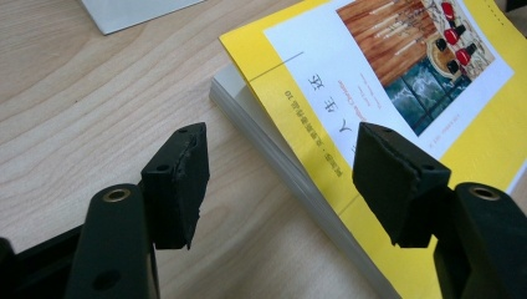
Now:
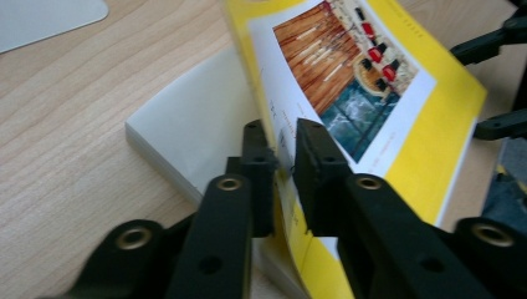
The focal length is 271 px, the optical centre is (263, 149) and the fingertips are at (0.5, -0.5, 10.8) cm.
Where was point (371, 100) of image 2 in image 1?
[439, 80]
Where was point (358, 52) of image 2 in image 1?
[434, 32]
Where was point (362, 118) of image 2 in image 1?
[428, 96]
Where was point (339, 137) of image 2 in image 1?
[402, 110]
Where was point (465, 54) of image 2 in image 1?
out of view
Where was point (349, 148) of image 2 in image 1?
[411, 121]
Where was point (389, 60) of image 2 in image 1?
[465, 43]
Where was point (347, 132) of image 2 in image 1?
[411, 106]
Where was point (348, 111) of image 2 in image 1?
[415, 87]
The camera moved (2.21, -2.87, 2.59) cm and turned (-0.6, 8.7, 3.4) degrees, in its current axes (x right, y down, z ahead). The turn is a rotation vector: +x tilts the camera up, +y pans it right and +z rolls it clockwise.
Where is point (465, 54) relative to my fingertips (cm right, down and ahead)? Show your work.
Match in image 1: out of view, so can't triangulate
Depth ≈ 21.9 cm
Right of the camera ≈ 16.5 cm
Down from the camera ≈ -7.8 cm
Offset = (right, down, depth) - fingertips = (16.5, -7.8, 21.9) - (0.5, -0.5, 10.8) = (16.0, -7.3, 11.1) cm
Is that point where the fingertips would close? no
